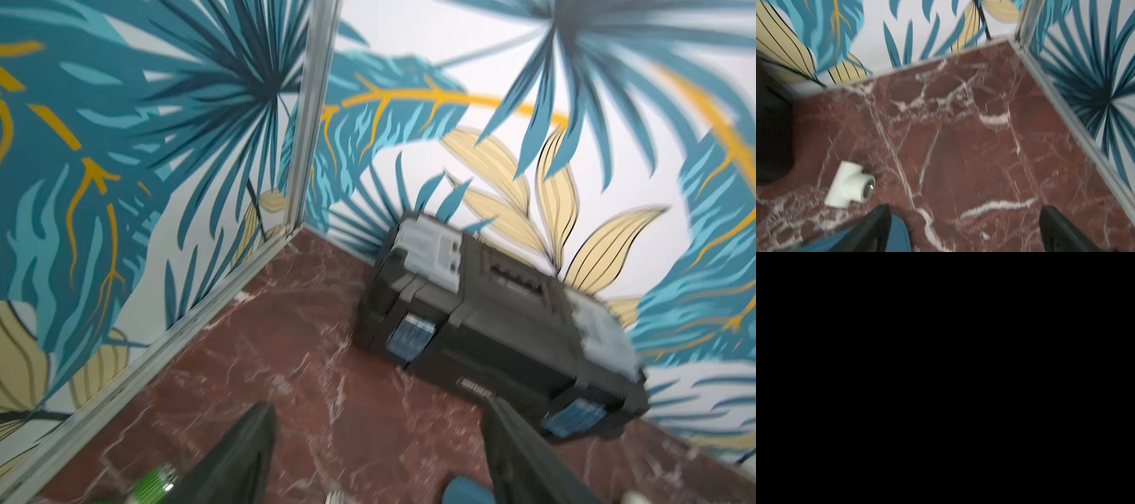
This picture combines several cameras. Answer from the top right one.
To grasp the white pipe fitting at pixel <849, 187>, what opening width is needed? Give it in centimeters. Number only. 6.1
distance from camera to the white pipe fitting at pixel <849, 187>? Give it in centimeters. Number only. 27.4
